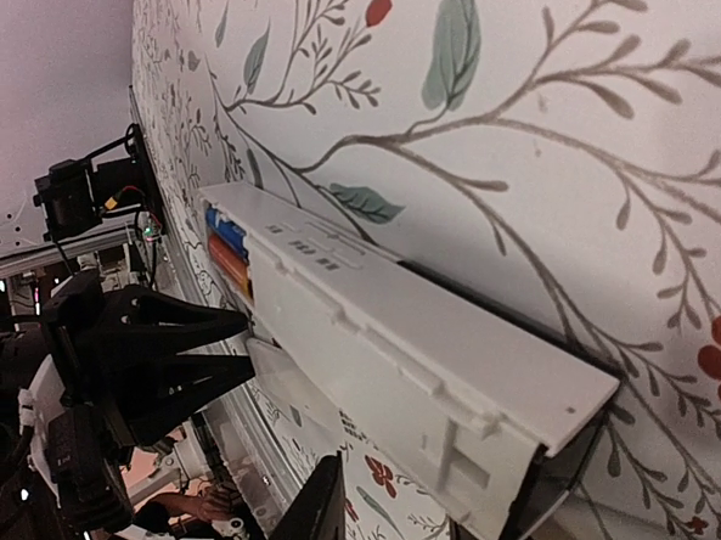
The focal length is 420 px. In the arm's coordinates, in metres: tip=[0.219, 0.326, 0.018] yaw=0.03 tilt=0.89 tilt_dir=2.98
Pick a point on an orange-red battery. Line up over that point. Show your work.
Orange-red battery: pixel (223, 254)
Spot straight below the gripper: (434, 448)
Offset right in the image ≈ -0.081 m
Offset up in the image ≈ 0.040 m
Image right, in the arm's axes = (cos(yaw), sin(yaw)) = (cos(0.03), sin(0.03)) = (1.000, 0.030)
Image up, in the arm's axes = (-sin(yaw), cos(yaw)) = (-0.030, 1.000)
Move = offset right * image right + offset up * image up = -0.081 * (1.000, 0.030) + 0.040 * (-0.030, 1.000) = (-0.082, 0.038) m
New position = tip + move = (0.219, 0.326) + (-0.082, 0.038) = (0.137, 0.364) m
Distance to move = sqrt((-0.082)^2 + 0.038^2) = 0.090 m
Already lined up (within 0.02 m)? 0.090 >= 0.02, so no
